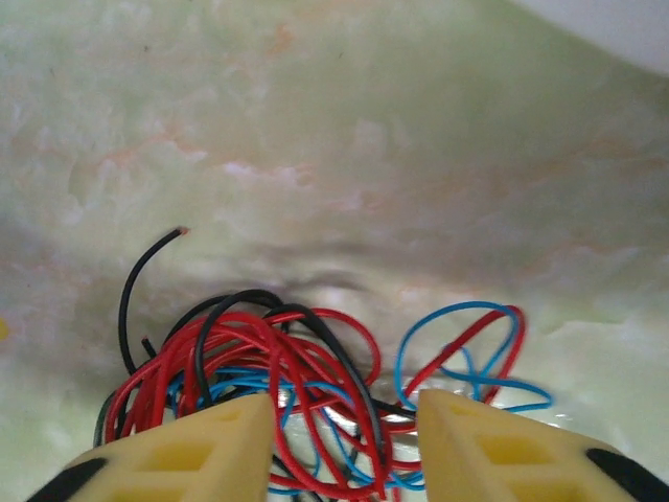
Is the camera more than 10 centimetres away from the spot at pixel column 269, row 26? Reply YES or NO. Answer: YES.
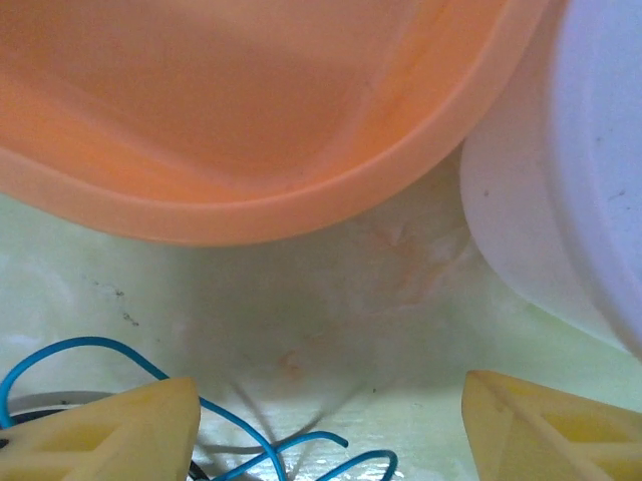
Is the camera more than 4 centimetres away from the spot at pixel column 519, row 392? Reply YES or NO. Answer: YES.
